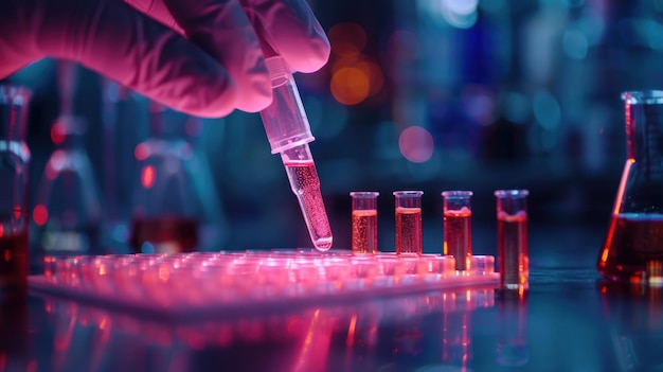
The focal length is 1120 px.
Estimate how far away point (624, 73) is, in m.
0.880
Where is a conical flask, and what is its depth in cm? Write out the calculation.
Pixel: (173, 190)
Endpoints: (166, 108), (178, 251)
Apparent size = √((178 - 166)² + (251 - 108)²) = 144 px
Physical size ≈ 7.8 cm
Distance from the camera = focal length · physical size / apparent size = 1120 · 7.8 / 144 = 60.7 cm
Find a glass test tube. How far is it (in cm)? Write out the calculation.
Pixel: (513, 237)
Endpoints: (511, 190), (514, 288)
Apparent size = √((514 - 511)² + (288 - 190)²) = 98 px
Physical size ≈ 3.1 cm
Distance from the camera = focal length · physical size / apparent size = 1120 · 3.1 / 98 = 35.4 cm
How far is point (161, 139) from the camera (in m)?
0.608
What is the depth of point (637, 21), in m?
0.912
